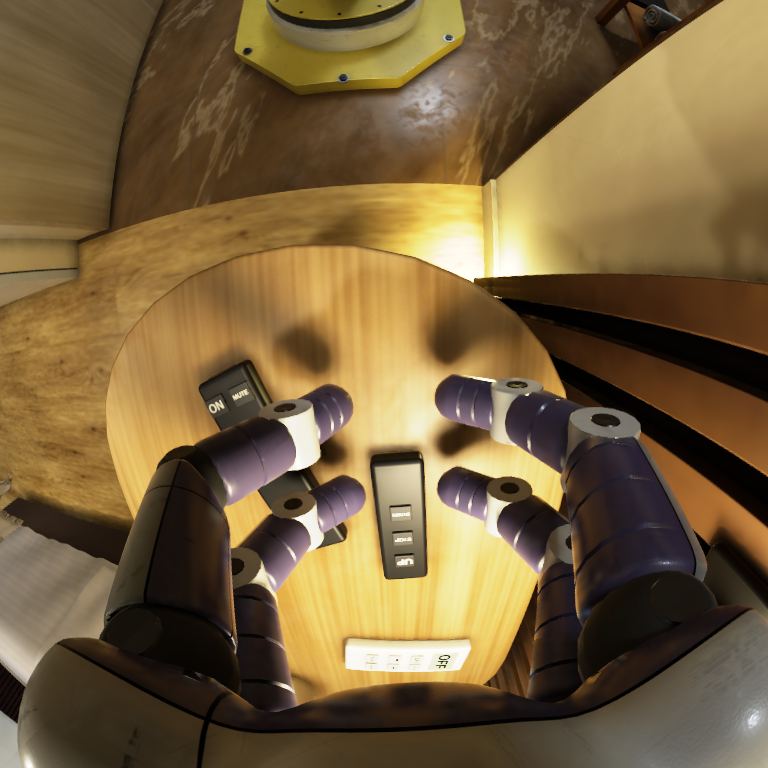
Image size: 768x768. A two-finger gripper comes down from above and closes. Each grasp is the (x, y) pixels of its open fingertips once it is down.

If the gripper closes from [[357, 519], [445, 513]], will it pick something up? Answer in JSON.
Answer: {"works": true}

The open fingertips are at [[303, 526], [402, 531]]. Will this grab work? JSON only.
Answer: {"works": false, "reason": "finger_hits_object"}

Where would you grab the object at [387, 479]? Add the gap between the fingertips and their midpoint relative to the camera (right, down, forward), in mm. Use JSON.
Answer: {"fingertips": [[363, 520], [439, 514]], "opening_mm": 57, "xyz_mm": [13, 100, 244]}

